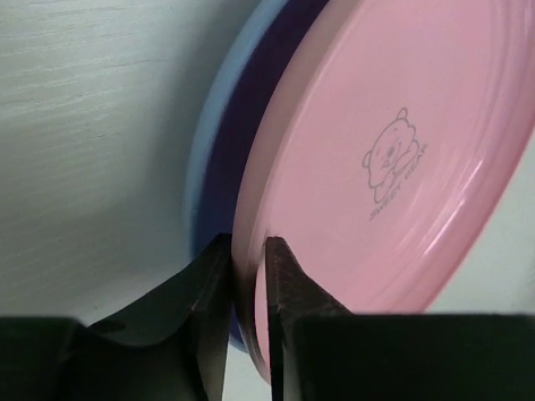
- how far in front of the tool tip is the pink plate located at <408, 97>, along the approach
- That'd be 0.067 meters.
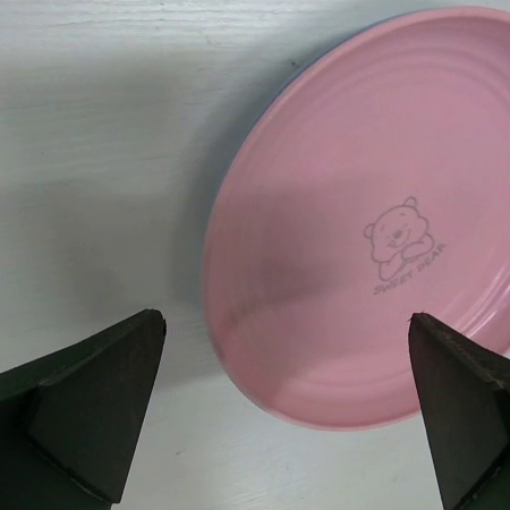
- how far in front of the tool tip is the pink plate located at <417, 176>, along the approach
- That'd be 0.085 meters.
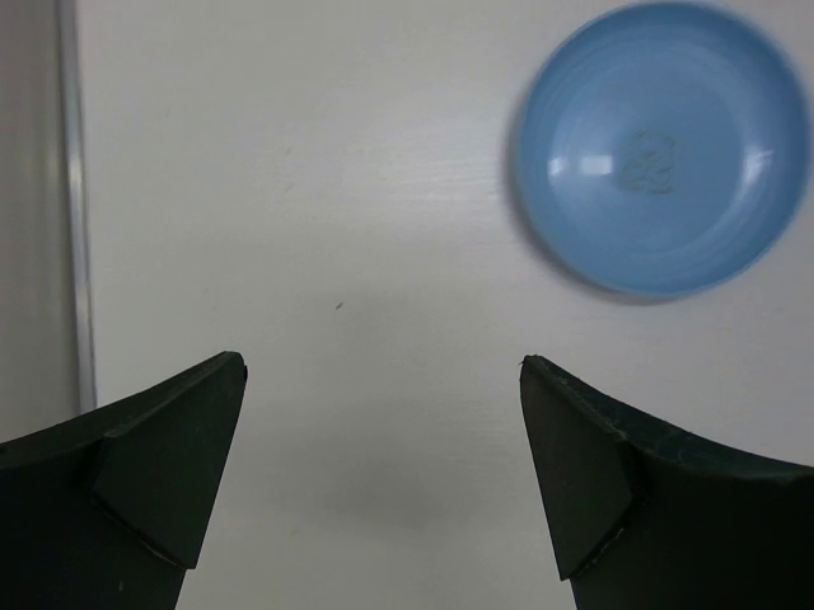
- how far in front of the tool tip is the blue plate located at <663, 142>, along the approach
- That'd be 0.237 meters.
